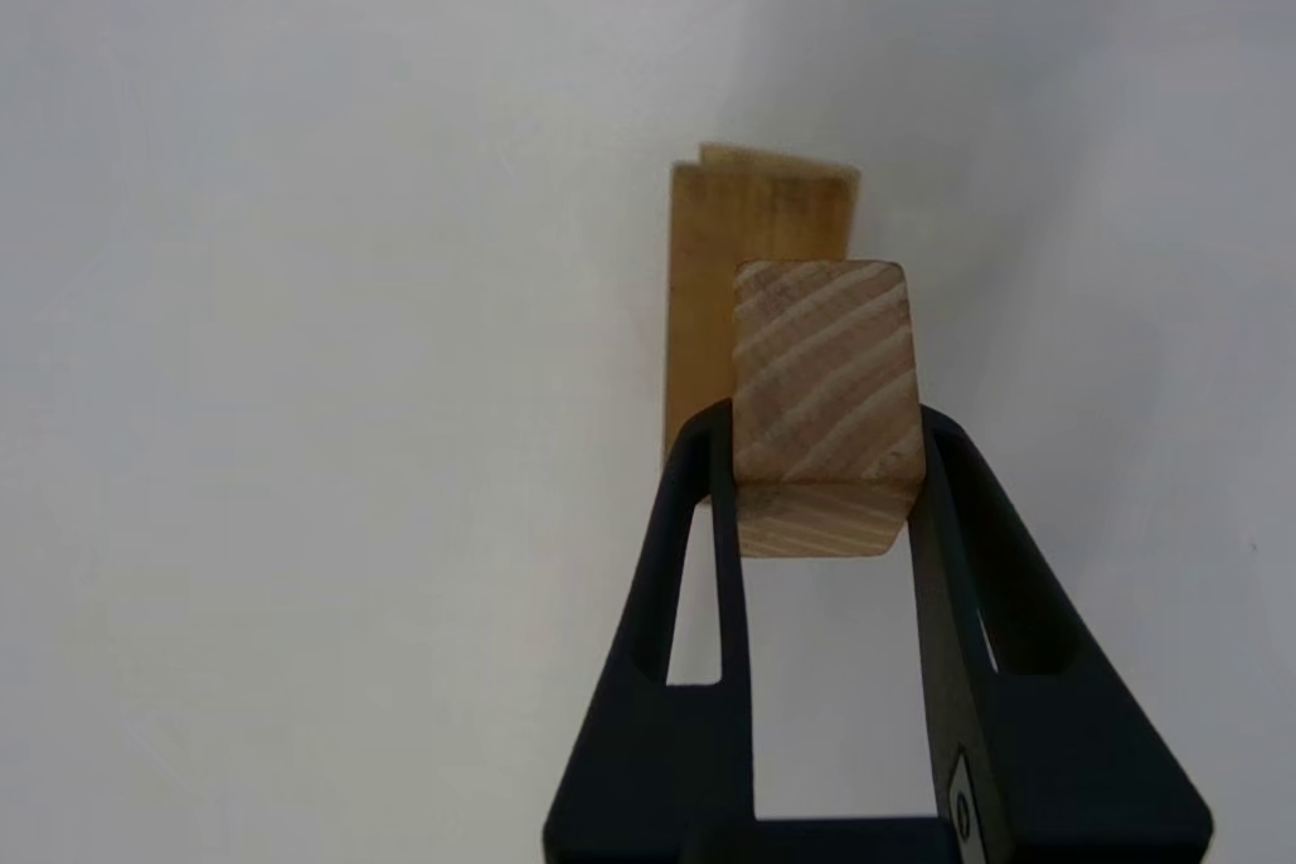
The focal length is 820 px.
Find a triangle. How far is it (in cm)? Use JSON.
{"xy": [828, 370], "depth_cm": 10.9}
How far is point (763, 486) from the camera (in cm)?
10.6
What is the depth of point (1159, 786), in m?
0.067
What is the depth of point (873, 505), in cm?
11.1
